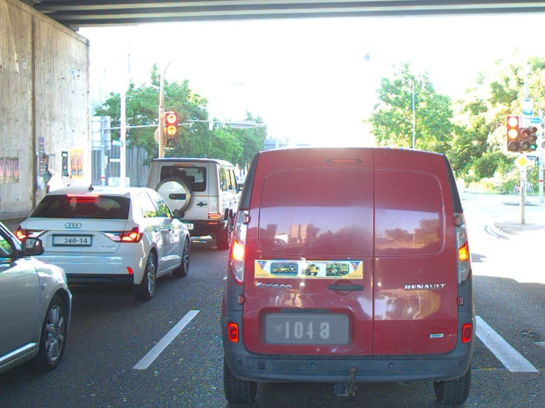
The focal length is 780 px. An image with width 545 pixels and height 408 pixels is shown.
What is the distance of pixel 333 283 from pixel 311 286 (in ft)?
0.51

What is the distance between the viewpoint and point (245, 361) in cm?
508

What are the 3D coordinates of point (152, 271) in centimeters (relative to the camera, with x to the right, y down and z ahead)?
(-154, 83, 1031)

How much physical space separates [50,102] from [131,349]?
37.5 ft

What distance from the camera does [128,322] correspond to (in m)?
8.88

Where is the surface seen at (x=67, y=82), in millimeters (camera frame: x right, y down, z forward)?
(-4772, -2725, 18901)

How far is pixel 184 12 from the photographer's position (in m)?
18.5

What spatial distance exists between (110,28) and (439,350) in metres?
16.7

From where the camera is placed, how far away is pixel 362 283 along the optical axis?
16.4 ft

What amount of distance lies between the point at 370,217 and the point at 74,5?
14562mm

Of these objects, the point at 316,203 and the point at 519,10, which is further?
the point at 519,10

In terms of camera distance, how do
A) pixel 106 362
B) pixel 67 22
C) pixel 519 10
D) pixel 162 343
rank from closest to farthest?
pixel 106 362, pixel 162 343, pixel 519 10, pixel 67 22

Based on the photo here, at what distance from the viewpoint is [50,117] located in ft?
58.5

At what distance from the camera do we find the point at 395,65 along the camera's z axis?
245ft

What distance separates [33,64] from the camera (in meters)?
16.9

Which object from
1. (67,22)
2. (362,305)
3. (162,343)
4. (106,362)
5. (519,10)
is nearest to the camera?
(362,305)

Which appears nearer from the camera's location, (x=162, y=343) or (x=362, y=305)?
(x=362, y=305)

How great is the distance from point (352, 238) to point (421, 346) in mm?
807

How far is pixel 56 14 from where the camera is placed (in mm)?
19351

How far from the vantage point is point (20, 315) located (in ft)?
18.6

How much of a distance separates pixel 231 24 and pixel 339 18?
277cm

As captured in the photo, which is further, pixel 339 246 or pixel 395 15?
pixel 395 15

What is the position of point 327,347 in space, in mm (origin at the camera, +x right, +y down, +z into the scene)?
(355, 874, 5015)
